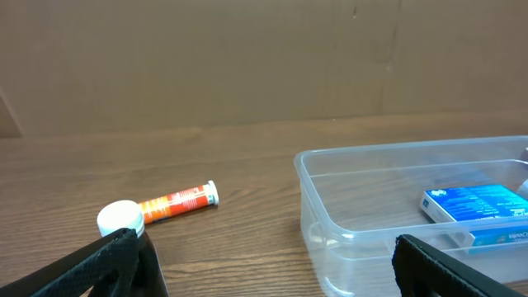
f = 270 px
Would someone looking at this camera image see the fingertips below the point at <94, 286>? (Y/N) N
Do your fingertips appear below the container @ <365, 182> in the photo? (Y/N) Y
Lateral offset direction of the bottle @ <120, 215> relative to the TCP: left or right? left
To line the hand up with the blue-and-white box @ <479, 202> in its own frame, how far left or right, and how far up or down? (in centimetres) right by 25.9 centimetres, down by 12.6 centimetres
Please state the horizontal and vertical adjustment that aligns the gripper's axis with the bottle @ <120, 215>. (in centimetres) left by 10.6 centimetres, down by 5.8 centimetres
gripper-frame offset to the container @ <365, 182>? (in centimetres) right by 12.7 centimetres, down by 11.4 centimetres, forward by 21.5 centimetres
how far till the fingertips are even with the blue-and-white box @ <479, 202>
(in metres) 0.189 metres
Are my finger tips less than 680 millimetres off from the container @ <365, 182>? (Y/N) Y
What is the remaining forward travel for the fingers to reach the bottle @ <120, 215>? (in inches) 3.3 inches
